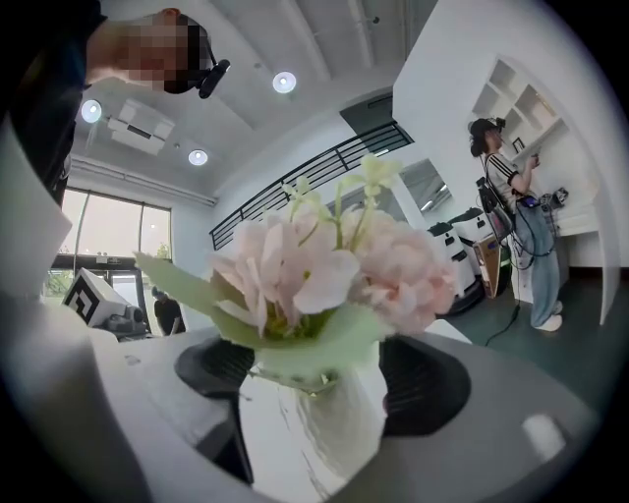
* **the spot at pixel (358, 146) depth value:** 3.005 metres
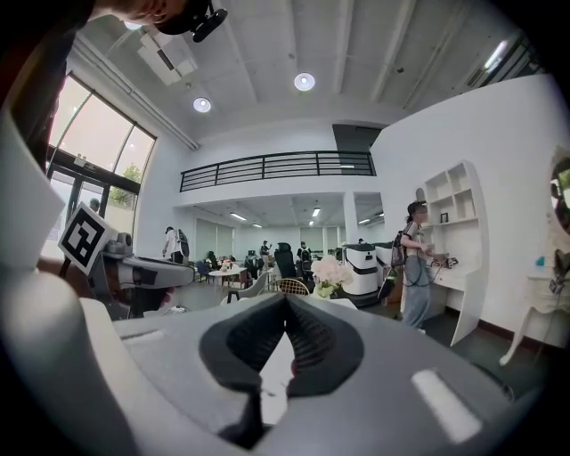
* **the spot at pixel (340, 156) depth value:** 3.548 metres
